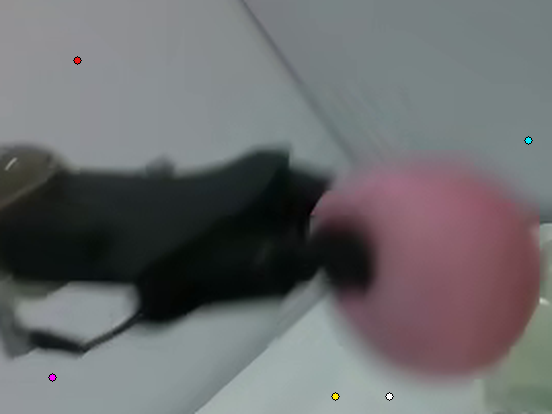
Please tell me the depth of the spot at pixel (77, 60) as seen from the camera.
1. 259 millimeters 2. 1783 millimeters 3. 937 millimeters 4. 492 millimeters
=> 3
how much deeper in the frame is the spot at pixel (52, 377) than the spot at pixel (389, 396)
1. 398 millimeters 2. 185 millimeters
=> 2
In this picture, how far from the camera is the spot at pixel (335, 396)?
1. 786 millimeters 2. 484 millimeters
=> 1
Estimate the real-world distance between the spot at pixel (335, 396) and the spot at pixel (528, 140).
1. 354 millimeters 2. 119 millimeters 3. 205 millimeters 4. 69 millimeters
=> 3
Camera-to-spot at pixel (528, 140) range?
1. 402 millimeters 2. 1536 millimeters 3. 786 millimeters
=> 3
